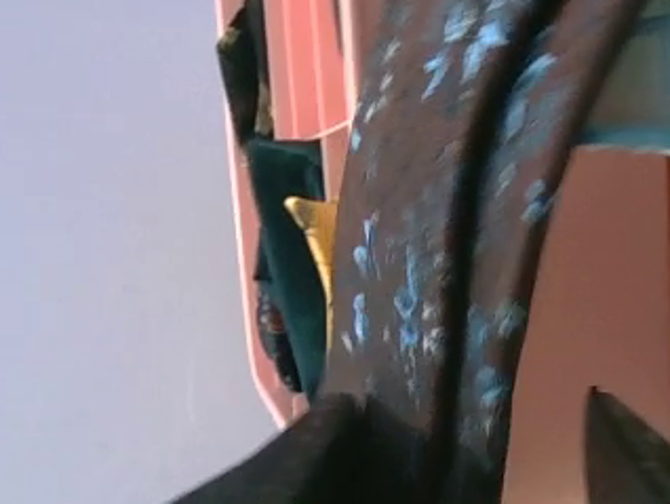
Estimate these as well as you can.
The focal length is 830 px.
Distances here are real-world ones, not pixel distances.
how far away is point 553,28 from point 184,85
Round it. 66 cm
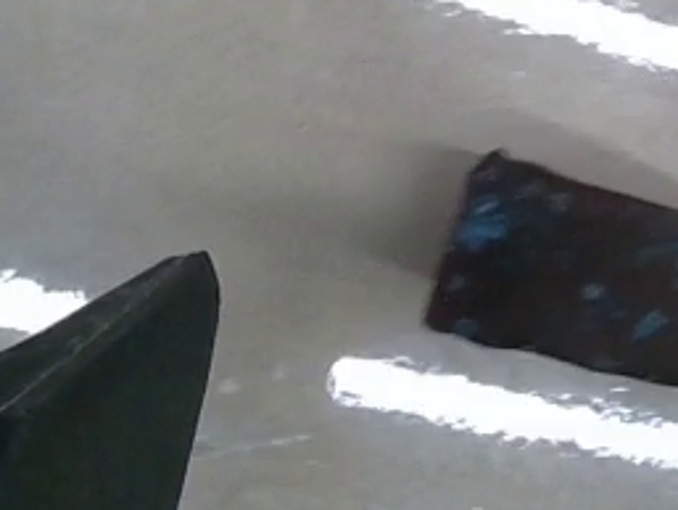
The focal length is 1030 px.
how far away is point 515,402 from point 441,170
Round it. 5 cm
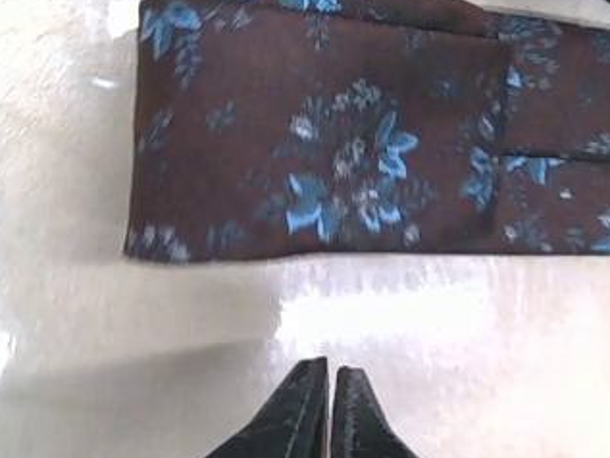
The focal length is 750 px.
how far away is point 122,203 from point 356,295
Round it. 6 cm
